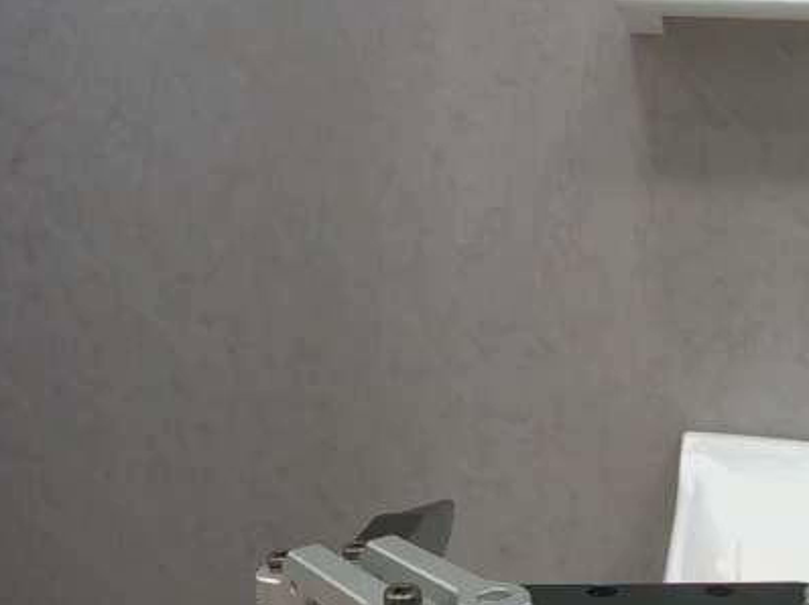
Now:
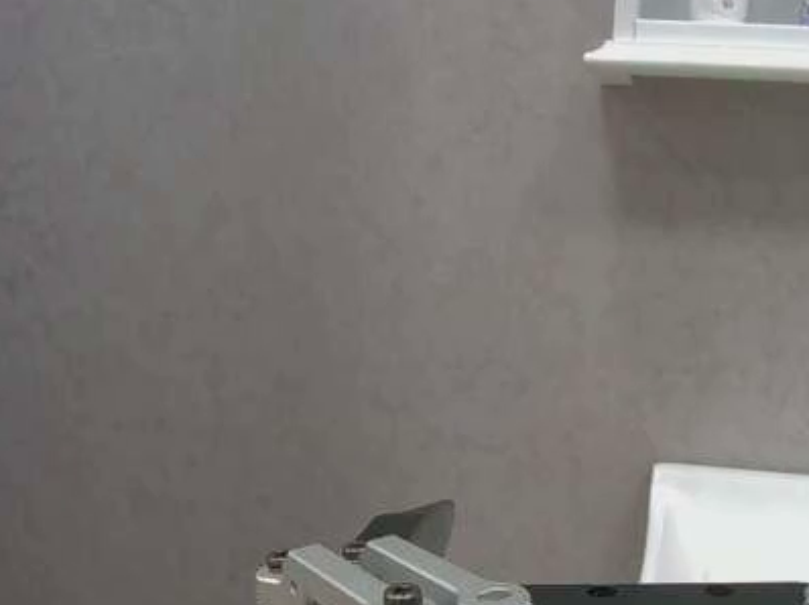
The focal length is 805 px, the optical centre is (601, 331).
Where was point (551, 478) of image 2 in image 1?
[577, 447]
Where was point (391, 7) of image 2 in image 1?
out of view
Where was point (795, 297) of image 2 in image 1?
out of view
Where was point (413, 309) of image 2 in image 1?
[435, 271]
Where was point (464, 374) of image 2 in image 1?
[487, 339]
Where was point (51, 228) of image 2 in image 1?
[68, 188]
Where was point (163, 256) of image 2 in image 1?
[181, 217]
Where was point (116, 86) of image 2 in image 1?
[134, 41]
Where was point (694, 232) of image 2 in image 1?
[727, 188]
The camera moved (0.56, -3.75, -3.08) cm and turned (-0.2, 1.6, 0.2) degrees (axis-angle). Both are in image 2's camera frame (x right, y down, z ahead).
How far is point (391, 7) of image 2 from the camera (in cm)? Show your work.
Match in image 1: out of view, so can't triangulate
Depth ≈ 73.7 cm
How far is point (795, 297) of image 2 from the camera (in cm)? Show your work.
Match in image 1: out of view, so can't triangulate
Depth ≈ 75.6 cm
